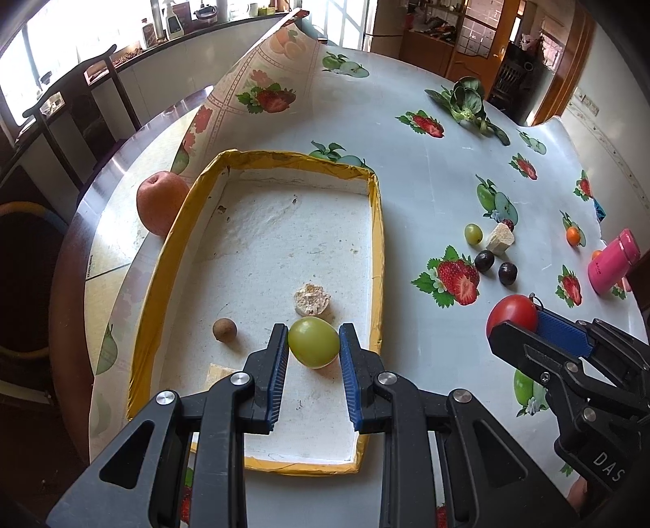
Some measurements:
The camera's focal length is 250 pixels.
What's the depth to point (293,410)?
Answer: That's 18.5 cm.
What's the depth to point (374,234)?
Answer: That's 24.4 cm.
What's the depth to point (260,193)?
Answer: That's 28.6 cm.
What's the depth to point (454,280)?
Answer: That's 24.9 cm.
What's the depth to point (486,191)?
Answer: That's 30.8 cm.
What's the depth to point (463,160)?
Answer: That's 32.3 cm.
